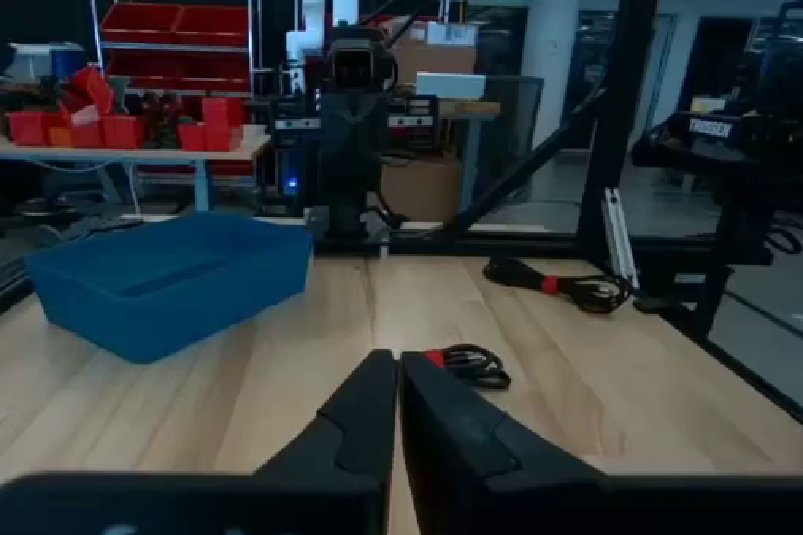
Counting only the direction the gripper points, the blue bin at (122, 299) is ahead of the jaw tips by 30 cm.
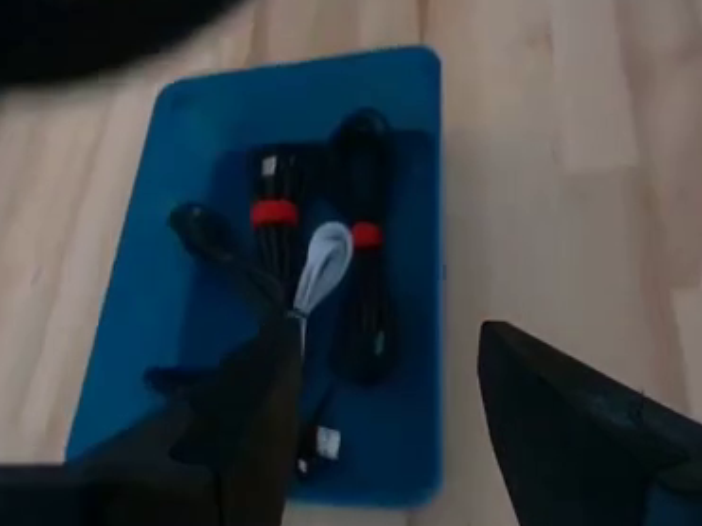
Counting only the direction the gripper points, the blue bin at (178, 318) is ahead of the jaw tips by 26 cm.
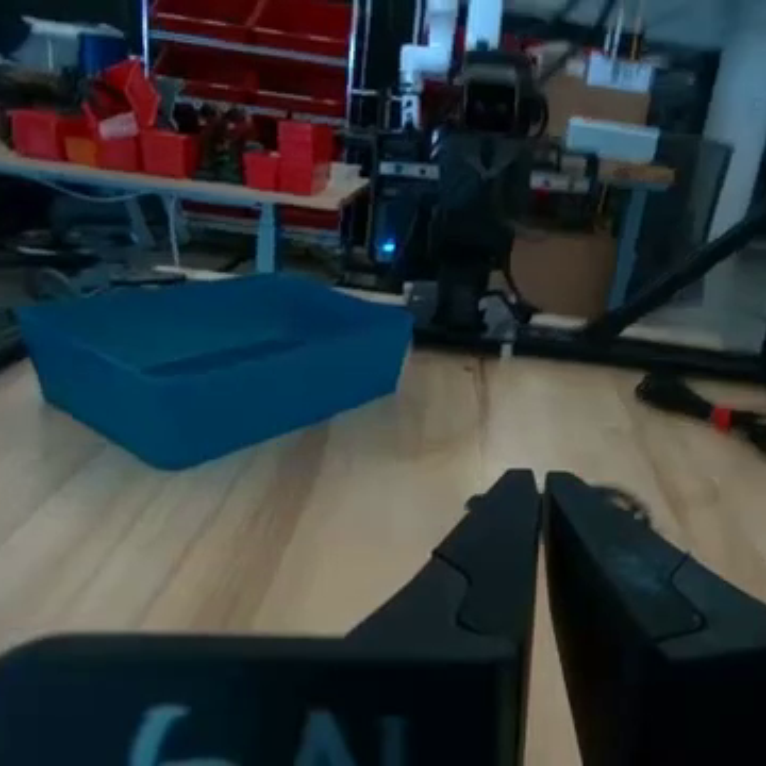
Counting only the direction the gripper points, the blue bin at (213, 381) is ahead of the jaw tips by 33 cm.
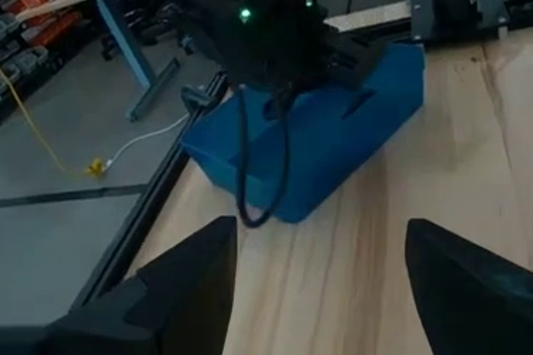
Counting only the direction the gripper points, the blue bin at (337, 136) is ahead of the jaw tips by 35 cm.
